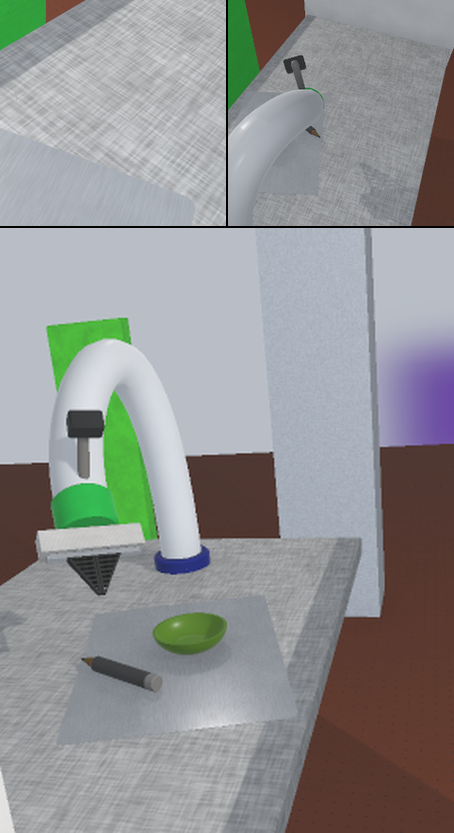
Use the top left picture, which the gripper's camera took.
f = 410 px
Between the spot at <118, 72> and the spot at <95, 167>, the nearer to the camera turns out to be the spot at <95, 167>.
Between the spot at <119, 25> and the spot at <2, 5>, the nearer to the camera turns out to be the spot at <119, 25>.
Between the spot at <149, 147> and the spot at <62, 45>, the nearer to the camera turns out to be the spot at <149, 147>.
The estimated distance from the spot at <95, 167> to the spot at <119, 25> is 0.189 m.
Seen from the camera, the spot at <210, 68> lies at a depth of 0.421 m.
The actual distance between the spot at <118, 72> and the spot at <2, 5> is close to 0.484 m.
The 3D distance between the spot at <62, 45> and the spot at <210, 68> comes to 0.153 m.
